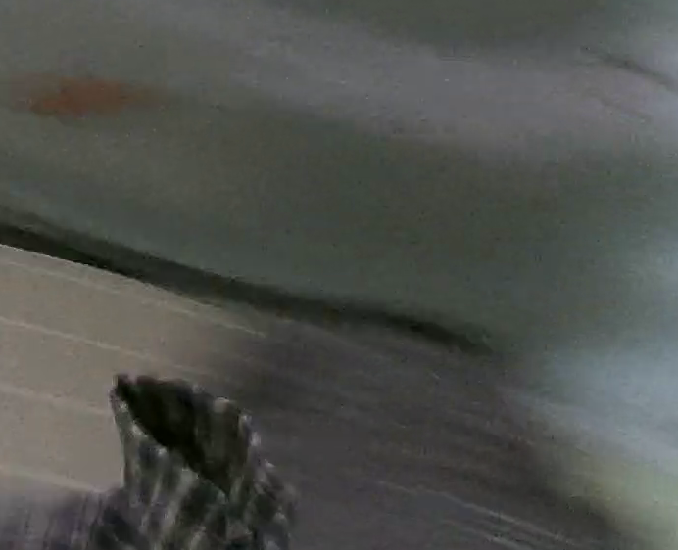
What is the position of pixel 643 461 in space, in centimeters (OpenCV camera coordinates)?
(23.3, 12.9, 50.8)

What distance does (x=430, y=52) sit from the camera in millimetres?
326

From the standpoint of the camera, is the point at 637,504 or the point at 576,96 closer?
the point at 576,96

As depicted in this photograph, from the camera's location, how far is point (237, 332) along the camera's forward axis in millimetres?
405

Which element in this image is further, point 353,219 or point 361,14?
point 353,219

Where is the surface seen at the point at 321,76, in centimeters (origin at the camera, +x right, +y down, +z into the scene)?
(-0.6, -9.1, 32.8)

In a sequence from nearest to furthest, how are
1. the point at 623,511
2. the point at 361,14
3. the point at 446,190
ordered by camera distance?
1. the point at 361,14
2. the point at 446,190
3. the point at 623,511

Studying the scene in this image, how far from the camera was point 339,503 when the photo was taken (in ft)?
0.96

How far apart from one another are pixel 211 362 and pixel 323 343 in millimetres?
63

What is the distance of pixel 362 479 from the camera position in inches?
12.08

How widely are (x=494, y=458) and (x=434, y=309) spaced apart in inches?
3.94

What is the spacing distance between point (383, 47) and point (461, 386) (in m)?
0.19

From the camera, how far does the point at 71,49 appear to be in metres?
0.31

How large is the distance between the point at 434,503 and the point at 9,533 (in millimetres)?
183

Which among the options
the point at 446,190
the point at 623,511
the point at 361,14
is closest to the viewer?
the point at 361,14

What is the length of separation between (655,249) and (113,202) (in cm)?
31.1

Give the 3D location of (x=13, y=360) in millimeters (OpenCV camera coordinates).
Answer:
(-150, 35, 314)

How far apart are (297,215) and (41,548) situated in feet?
0.69

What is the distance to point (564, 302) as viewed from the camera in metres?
0.44

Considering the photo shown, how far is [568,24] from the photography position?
325 mm

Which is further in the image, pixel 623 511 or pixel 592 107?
pixel 623 511

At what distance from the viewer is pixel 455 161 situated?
36.3 cm

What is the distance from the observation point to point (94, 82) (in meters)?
0.32
